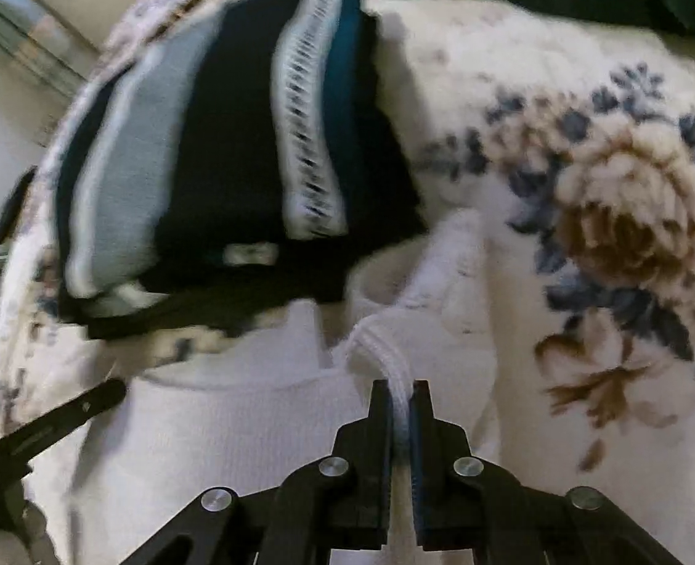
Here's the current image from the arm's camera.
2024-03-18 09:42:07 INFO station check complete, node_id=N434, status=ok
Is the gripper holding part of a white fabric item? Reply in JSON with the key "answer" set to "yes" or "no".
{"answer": "yes"}
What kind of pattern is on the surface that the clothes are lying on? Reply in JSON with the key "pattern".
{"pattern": "floral"}
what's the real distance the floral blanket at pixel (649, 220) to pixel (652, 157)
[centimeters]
3.7cm.
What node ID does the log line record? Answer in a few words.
N434
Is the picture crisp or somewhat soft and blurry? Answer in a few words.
Somewhat soft and blurry
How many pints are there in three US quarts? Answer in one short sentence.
There are six pints in three US quarts.
